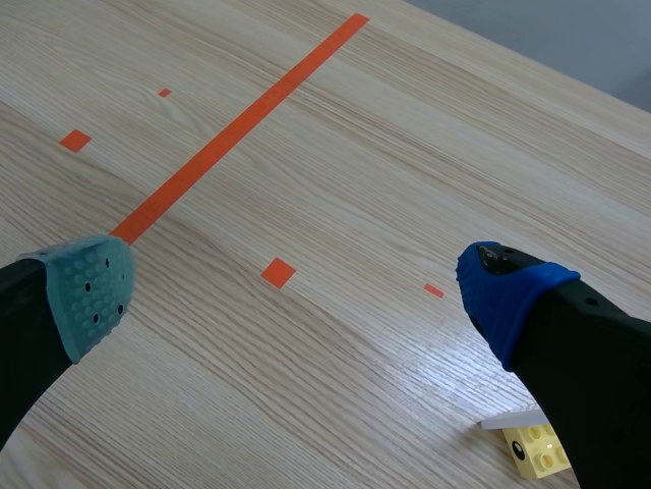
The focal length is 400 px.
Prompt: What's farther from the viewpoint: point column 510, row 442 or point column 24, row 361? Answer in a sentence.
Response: Of the pair point column 510, row 442 and point column 24, row 361, the one farther out is point column 510, row 442.

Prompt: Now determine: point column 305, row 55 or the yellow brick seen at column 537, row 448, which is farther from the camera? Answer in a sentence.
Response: Seen from the camera, of point column 305, row 55 and the yellow brick seen at column 537, row 448 the further one is point column 305, row 55.

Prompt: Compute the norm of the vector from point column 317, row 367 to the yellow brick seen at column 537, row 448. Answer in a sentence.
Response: As the crow flies, point column 317, row 367 to the yellow brick seen at column 537, row 448 is 147 millimetres.

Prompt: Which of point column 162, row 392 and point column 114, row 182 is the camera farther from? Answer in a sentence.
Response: Measured from the camera, the farther of point column 162, row 392 and point column 114, row 182 is point column 114, row 182.

